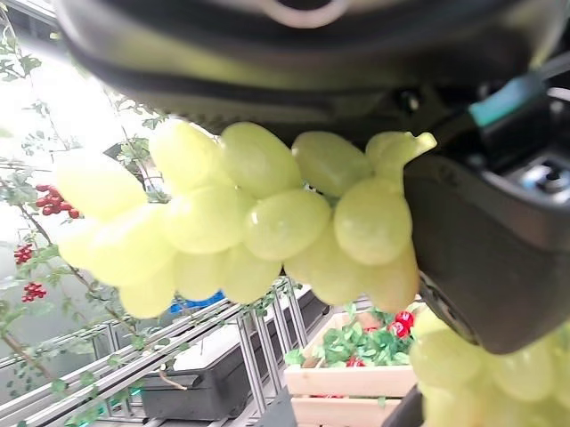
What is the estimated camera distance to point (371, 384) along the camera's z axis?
1.860 feet

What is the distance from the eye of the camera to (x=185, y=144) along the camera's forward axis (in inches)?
2.98

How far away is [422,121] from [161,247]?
74 mm

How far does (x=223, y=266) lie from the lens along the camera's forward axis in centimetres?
8.0

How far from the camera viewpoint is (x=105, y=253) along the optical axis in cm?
7.2

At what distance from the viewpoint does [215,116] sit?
6.8 cm

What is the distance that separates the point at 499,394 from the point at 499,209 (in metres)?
0.082

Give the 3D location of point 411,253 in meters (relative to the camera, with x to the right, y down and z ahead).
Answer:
(0.032, 0.009, 0.075)

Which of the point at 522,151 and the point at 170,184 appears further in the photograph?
the point at 170,184

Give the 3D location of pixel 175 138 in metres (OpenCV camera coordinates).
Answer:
(-0.034, -0.024, 0.076)

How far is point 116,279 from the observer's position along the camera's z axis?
2.93 inches

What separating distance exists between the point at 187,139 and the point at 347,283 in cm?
6.0

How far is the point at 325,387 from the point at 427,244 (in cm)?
66.6

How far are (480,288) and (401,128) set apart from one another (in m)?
0.045

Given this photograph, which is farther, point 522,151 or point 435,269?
point 435,269

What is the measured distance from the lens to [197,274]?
7.8 centimetres

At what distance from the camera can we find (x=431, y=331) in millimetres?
104

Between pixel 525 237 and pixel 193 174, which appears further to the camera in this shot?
pixel 193 174

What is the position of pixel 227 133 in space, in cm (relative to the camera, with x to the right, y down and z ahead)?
(-1.8, -2.4, 7.2)

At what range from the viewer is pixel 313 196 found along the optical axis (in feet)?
0.241
